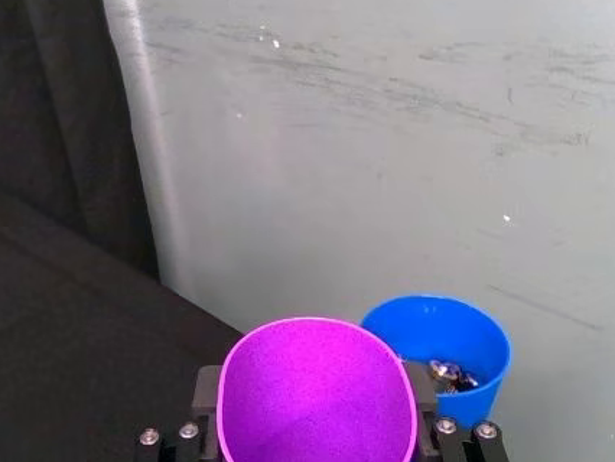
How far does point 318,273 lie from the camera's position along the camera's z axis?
84.5 cm

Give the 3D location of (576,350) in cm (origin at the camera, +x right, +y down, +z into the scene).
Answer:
(27.6, 12.2, 60.6)

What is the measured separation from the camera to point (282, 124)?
2.498ft

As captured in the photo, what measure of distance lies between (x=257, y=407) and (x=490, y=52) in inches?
18.18

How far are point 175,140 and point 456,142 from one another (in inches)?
20.85

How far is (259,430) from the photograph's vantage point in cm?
17.1

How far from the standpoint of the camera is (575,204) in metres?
0.54

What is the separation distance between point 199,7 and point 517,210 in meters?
0.50

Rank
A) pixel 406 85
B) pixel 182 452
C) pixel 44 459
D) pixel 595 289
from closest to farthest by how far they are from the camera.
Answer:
pixel 182 452 → pixel 44 459 → pixel 595 289 → pixel 406 85

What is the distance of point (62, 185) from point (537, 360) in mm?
692

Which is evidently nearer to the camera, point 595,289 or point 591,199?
point 591,199

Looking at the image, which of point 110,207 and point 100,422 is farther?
point 110,207

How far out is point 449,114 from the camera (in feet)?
1.93

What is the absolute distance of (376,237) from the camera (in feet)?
2.40

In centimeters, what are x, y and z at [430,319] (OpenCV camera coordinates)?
(5.8, 4.2, 27.7)

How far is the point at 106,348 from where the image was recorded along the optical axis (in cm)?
50.3

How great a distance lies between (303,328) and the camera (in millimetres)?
166

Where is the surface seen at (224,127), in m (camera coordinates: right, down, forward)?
(-0.126, -0.157, 0.852)

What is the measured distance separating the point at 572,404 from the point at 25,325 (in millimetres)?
575

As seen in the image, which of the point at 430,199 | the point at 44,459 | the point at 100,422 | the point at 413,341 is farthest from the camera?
the point at 430,199

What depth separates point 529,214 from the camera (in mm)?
575

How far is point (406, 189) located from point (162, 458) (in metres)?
0.56

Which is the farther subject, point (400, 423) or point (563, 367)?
point (563, 367)
